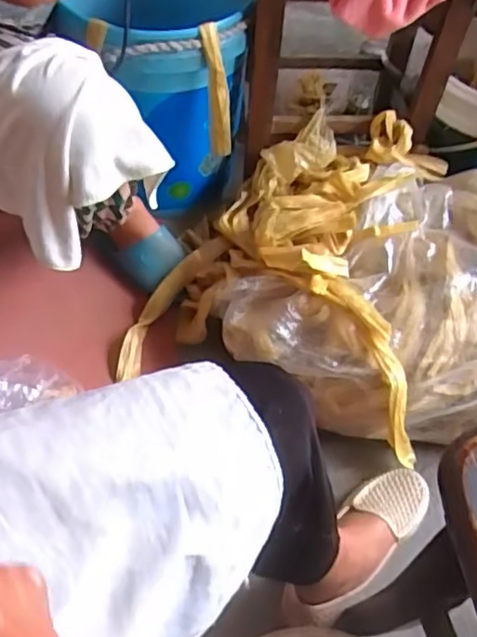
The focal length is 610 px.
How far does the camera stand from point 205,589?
38.0cm

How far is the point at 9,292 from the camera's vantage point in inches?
38.53

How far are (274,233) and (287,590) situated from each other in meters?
0.448

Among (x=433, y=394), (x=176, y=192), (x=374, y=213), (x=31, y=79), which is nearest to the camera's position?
(x=31, y=79)

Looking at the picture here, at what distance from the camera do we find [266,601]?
2.279 feet

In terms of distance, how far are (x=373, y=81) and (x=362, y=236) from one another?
19.40 inches

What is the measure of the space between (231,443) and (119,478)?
66 mm

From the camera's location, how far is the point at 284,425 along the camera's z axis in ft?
1.254

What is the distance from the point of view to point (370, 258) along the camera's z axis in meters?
0.856

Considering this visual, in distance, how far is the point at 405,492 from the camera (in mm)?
797

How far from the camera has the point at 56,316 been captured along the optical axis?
960 mm

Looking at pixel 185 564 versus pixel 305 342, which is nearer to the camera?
pixel 185 564

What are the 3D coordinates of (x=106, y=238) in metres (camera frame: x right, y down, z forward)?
(-0.217, -0.132, 1.001)

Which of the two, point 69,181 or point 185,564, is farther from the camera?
point 69,181

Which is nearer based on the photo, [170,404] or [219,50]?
[170,404]

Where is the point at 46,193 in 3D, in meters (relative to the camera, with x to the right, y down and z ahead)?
(-0.202, -0.131, 0.637)

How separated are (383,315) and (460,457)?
0.374m

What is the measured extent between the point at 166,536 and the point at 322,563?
0.936ft

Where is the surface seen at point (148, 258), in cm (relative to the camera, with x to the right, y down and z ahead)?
(-14.6, -9.8, 98.6)

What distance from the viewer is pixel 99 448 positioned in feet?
1.132

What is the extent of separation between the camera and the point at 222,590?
0.394 m

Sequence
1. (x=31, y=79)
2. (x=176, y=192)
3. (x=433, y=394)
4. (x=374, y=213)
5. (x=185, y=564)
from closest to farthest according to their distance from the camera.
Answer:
(x=185, y=564) → (x=31, y=79) → (x=433, y=394) → (x=374, y=213) → (x=176, y=192)

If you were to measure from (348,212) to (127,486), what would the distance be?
61.0 cm
